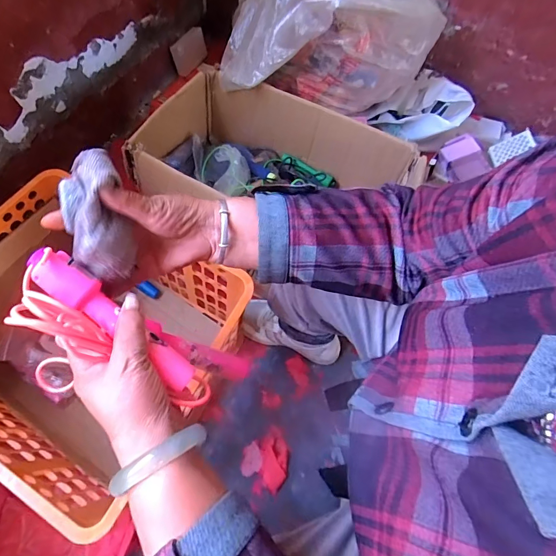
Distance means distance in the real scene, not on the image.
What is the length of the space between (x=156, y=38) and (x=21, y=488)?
46.54 inches

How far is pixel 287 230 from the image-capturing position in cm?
34.2

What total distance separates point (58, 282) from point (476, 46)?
1248 millimetres

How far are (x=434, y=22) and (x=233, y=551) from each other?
3.163ft

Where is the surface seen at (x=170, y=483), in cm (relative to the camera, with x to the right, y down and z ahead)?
(-7.6, 13.6, 26.6)

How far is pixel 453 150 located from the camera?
100.4cm

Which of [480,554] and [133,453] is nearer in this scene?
[480,554]

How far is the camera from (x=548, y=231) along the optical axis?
236mm

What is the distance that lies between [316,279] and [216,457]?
1.768 ft

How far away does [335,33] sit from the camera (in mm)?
781

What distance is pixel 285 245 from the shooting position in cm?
34.5

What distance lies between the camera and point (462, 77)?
1.11 meters

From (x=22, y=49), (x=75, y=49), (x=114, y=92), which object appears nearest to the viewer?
(x=22, y=49)

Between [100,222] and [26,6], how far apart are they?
72.8 centimetres

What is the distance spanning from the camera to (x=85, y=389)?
11.18 inches

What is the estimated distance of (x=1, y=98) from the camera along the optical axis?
0.68m

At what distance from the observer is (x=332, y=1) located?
63.7 cm

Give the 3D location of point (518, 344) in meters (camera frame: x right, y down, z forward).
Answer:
(0.139, 0.035, 0.240)

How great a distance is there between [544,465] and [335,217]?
224 mm

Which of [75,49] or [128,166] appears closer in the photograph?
[128,166]

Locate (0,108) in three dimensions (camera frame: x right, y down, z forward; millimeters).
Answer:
(-600, -366, 686)

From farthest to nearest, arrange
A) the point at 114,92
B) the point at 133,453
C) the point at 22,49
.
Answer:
the point at 114,92
the point at 22,49
the point at 133,453

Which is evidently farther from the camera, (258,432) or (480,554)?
(258,432)
